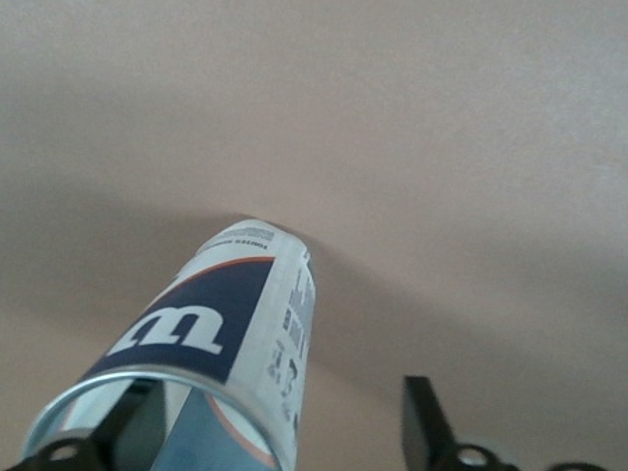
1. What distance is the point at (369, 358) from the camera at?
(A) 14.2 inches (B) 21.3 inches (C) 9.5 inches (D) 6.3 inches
(A) 14.2 inches
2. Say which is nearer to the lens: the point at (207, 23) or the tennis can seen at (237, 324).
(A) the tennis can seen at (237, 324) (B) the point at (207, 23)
(A) the tennis can seen at (237, 324)
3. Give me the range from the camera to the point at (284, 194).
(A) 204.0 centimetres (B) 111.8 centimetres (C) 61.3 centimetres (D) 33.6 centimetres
(D) 33.6 centimetres
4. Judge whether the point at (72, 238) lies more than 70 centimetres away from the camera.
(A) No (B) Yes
(A) No
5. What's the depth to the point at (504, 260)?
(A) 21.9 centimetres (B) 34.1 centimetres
(B) 34.1 centimetres
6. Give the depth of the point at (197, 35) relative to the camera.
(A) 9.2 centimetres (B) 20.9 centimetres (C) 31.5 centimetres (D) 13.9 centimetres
(C) 31.5 centimetres
